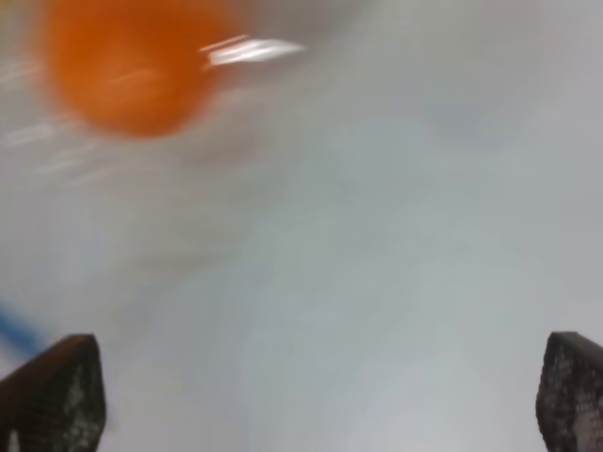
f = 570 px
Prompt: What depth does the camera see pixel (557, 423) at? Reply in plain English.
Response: From the lens, pixel (557, 423) is about 11.9 cm away.

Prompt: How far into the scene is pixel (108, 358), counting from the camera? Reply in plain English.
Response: Judging by eye, pixel (108, 358) is 32.4 cm from the camera.

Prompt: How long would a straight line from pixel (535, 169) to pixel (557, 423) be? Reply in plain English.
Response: Pixel (535, 169) and pixel (557, 423) sit about 13.2 cm from each other.

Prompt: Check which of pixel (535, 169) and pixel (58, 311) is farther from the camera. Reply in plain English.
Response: Between pixel (535, 169) and pixel (58, 311), the one lying at greater depth is pixel (58, 311).

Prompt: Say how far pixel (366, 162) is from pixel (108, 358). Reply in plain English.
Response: Straight-line distance, pixel (366, 162) to pixel (108, 358): 18.6 cm.

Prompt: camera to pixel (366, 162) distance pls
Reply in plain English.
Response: Along the camera's viewing axis, pixel (366, 162) is 24.9 cm out.

